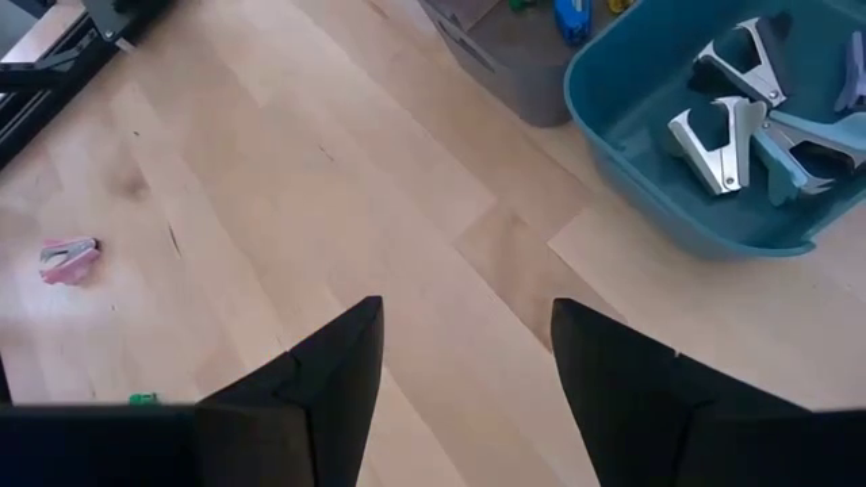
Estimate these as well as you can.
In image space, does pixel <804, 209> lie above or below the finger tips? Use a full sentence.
Pixel <804, 209> appears above the finger tips in the frame.
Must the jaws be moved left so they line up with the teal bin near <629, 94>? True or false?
false
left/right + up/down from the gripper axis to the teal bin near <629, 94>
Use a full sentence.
To center the teal bin near <629, 94> on the tool axis, the gripper moves 11.9 centimeters to the right and 4.6 centimeters up.
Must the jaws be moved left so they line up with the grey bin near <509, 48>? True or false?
false
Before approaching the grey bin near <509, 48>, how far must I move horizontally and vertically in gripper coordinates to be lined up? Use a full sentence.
The alignment correction needed for the grey bin near <509, 48> in the gripper's frame is 5.1 centimeters to the right and 7.7 centimeters up.
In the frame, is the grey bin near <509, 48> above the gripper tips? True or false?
True.
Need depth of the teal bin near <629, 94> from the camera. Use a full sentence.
From where the picture was taken, the teal bin near <629, 94> is about 28.6 centimeters away.
